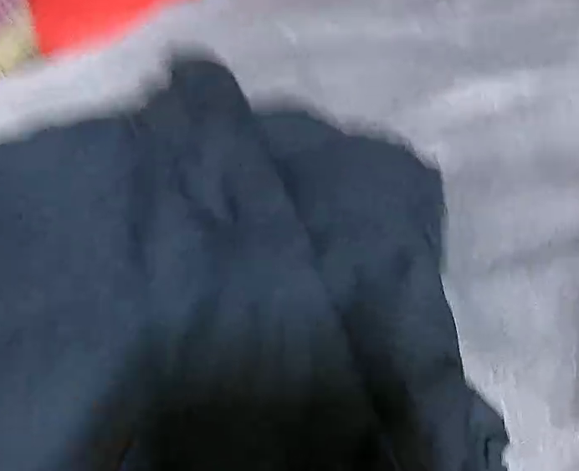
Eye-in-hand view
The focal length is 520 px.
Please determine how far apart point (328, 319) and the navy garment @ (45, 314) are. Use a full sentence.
Taking depth into account, point (328, 319) and the navy garment @ (45, 314) are 10.9 cm apart.
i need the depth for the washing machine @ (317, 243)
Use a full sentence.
I can't tell, because I don't see any washing machine.
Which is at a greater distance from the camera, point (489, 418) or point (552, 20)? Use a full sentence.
Looking at point (489, 418) and point (552, 20), the one further back is point (552, 20).
